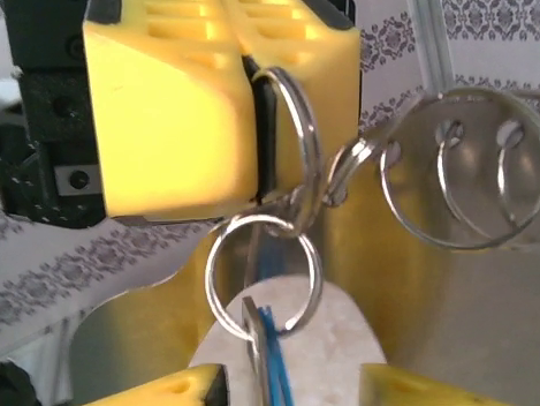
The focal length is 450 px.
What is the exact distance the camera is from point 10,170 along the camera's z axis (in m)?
0.23

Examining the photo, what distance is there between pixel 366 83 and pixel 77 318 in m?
0.63

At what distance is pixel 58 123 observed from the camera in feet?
0.43

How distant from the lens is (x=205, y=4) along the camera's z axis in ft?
0.31

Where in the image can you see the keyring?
[314,147]

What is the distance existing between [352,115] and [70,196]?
0.10 m

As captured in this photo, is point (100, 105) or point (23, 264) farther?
point (23, 264)

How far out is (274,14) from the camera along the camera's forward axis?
0.10 metres

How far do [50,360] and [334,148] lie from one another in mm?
724

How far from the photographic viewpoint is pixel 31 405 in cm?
45.8

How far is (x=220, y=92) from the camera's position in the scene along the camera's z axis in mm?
65

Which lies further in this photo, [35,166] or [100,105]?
[35,166]

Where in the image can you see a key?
(275, 396)

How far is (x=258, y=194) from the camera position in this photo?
0.228ft

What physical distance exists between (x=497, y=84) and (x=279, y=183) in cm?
76.5

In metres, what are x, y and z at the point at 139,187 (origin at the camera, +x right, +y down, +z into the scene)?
(-0.022, -0.003, 0.078)

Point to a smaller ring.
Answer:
(212, 279)

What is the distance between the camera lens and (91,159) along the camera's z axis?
143mm

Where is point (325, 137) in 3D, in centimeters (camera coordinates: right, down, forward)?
(0.9, -1.1, 7.6)

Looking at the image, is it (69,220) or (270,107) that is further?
(69,220)
